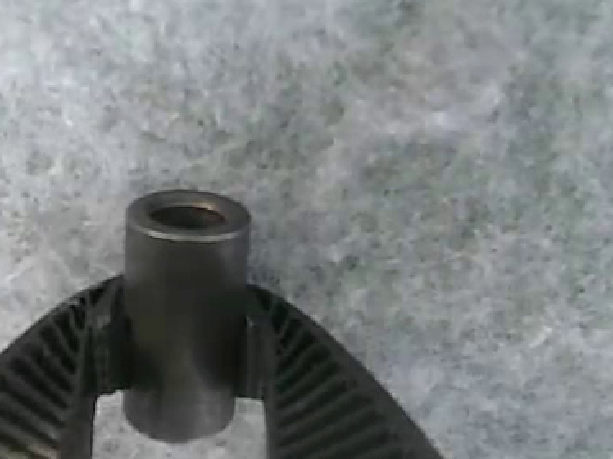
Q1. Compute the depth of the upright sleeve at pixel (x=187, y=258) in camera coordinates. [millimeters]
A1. 106 millimeters.

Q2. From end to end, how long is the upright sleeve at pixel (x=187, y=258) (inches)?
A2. 1.6 inches.

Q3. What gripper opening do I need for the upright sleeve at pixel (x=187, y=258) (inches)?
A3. 0.7 inches.

